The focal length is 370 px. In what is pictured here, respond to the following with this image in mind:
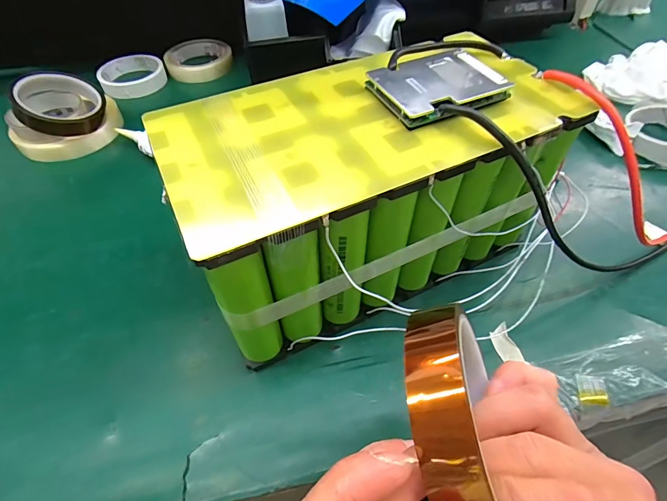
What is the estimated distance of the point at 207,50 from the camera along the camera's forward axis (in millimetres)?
599

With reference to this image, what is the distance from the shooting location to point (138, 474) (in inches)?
9.54

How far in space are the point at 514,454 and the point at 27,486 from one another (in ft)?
0.956

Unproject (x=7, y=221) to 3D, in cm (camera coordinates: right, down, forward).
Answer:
(-33.6, -3.0, 38.4)

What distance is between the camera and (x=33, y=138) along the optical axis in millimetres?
439

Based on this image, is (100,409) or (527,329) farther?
(527,329)

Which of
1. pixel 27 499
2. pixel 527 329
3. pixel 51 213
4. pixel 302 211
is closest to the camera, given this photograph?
pixel 302 211

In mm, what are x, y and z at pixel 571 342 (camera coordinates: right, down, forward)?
(189, 73, 300)

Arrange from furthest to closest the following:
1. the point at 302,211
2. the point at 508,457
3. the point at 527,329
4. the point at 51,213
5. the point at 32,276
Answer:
the point at 51,213, the point at 32,276, the point at 527,329, the point at 302,211, the point at 508,457

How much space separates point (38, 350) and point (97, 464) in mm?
117

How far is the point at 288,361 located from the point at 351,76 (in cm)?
22.0

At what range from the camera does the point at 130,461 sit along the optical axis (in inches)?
9.79

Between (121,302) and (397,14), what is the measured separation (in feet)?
1.587

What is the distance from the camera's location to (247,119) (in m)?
0.245

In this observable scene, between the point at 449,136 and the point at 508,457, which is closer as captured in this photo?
the point at 508,457

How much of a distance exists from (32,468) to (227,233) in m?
0.220

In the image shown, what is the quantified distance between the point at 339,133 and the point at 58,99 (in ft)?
1.492

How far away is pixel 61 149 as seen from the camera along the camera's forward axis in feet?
1.462

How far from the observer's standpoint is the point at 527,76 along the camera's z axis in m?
0.272

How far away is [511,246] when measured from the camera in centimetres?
33.8

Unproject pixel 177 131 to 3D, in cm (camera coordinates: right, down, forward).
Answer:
(-9.9, -7.5, 23.6)

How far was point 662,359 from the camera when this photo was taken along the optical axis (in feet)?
0.922

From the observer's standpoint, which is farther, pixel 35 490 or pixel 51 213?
pixel 51 213
